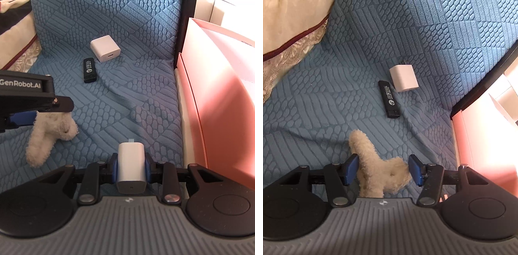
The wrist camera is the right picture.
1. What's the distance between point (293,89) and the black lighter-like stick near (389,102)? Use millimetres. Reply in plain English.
Straight line: 158 millimetres.
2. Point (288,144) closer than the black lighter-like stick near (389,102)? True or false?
true
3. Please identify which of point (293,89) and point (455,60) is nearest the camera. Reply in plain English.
Closer: point (293,89)
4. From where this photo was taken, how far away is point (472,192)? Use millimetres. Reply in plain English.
Roughly 62 millimetres from the viewpoint.
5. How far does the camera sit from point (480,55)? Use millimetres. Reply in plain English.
I'd say 240 millimetres.
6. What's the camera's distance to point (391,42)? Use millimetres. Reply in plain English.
Roughly 260 millimetres.
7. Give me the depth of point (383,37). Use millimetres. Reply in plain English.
Roughly 251 millimetres from the viewpoint.
